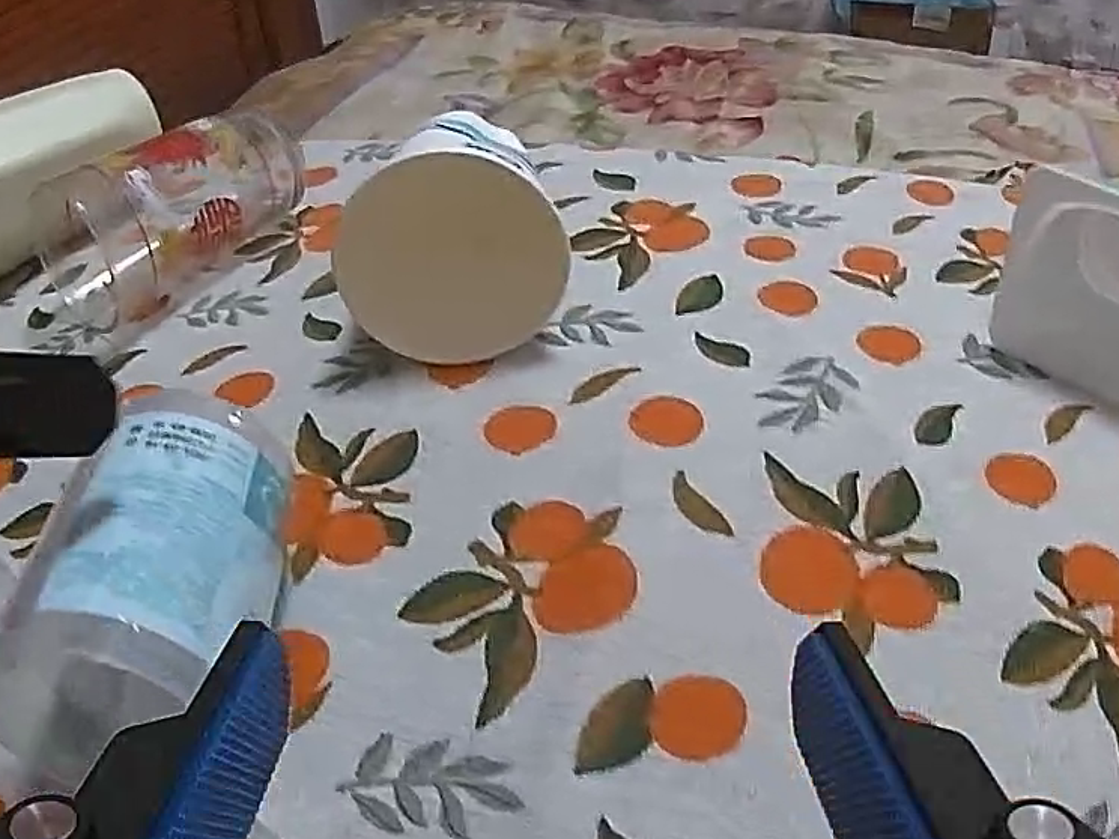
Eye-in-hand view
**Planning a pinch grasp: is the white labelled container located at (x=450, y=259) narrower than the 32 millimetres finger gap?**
No.

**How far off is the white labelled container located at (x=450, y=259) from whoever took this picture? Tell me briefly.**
It's 272 millimetres away.

